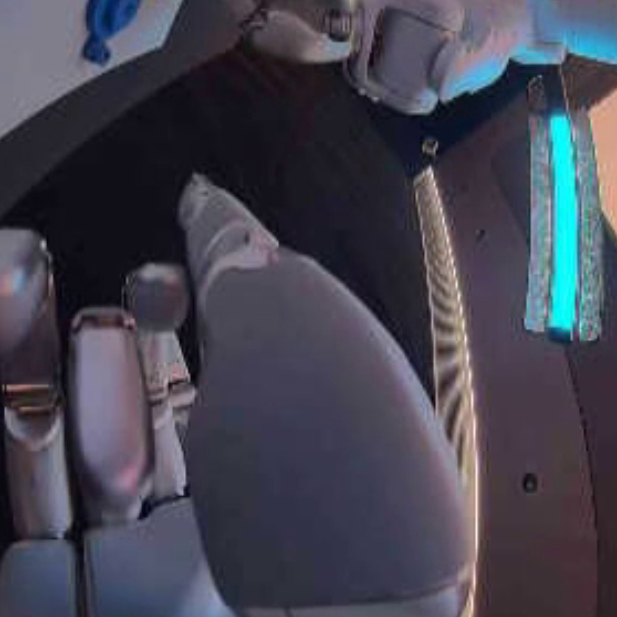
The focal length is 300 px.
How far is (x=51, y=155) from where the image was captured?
0.23 metres

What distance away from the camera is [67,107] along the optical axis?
0.21 m

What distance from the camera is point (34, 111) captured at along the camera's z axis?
0.16m

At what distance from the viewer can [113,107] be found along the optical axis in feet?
1.02

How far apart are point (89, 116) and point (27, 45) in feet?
0.57

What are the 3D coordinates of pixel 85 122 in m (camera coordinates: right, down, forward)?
(-0.257, -0.187, 0.263)

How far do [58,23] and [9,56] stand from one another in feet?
0.15

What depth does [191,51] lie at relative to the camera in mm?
438

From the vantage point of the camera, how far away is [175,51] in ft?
1.25

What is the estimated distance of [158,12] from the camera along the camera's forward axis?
247mm

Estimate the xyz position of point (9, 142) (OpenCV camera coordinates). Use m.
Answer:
(-0.243, -0.120, 0.151)

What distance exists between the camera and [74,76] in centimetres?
18.4

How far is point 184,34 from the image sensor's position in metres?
0.36

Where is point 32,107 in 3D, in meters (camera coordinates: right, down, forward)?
(-0.218, -0.141, 0.152)
